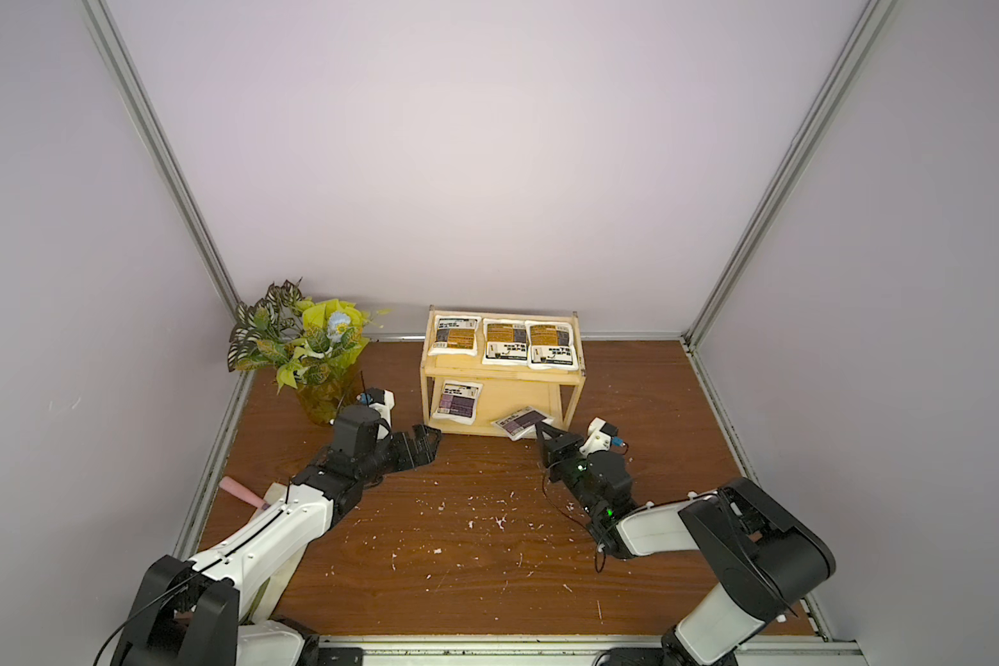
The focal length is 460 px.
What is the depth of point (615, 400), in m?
1.12
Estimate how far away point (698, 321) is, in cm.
121.6
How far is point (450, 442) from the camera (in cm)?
104.0
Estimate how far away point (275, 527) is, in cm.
52.9
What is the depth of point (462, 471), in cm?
99.6
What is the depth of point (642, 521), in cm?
64.8
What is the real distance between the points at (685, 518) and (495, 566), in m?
0.43
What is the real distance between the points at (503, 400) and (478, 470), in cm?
18.2
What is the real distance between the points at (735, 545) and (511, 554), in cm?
48.1
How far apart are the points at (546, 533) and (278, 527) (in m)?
0.55
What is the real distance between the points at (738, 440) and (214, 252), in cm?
129.2
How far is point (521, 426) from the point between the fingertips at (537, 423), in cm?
3.6
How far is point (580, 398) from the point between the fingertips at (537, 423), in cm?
9.6
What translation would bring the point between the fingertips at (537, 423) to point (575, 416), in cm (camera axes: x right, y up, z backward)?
8.6, 0.9, -4.3
